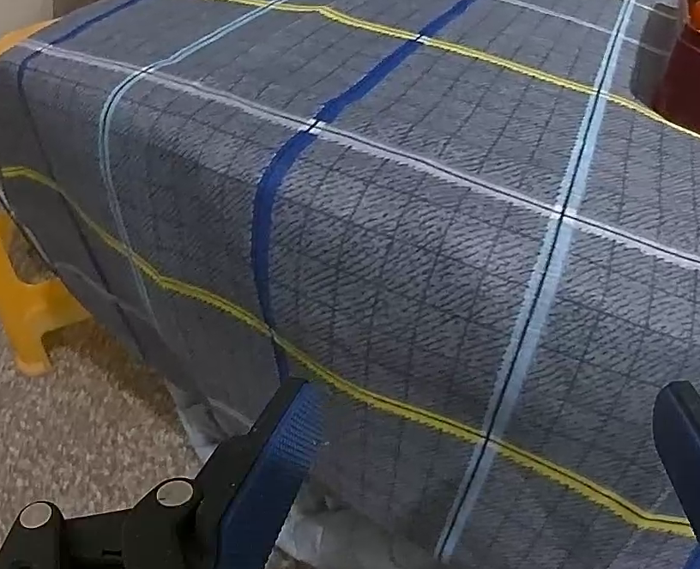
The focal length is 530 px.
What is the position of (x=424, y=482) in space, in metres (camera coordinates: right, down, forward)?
(0.030, 0.089, 0.225)

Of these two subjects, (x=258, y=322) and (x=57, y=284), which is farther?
(x=57, y=284)

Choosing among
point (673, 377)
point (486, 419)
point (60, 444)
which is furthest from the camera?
point (60, 444)

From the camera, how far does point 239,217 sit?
0.202 metres

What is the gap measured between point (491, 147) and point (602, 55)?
14.5 centimetres

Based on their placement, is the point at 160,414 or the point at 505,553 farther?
the point at 160,414

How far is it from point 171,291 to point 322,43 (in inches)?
5.94

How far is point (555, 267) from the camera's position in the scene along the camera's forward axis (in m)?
0.161

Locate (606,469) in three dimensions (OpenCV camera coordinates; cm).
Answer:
(8.9, 7.0, 16.8)

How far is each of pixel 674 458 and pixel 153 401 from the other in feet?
2.788

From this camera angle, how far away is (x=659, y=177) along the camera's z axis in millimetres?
195

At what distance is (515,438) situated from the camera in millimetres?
183

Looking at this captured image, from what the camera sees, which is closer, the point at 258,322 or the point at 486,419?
the point at 486,419

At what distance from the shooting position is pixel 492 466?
0.639 feet

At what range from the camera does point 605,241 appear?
168 mm

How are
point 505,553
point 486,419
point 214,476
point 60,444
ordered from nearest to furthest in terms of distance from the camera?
point 214,476, point 486,419, point 505,553, point 60,444

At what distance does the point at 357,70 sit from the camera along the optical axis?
0.798 feet

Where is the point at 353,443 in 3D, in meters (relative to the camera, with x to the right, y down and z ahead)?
(-0.001, 0.073, 0.239)

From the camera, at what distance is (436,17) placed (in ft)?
0.964

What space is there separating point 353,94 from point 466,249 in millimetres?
101

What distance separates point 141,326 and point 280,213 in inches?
10.57

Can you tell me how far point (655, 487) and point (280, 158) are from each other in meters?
0.188

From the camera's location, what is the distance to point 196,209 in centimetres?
21.7
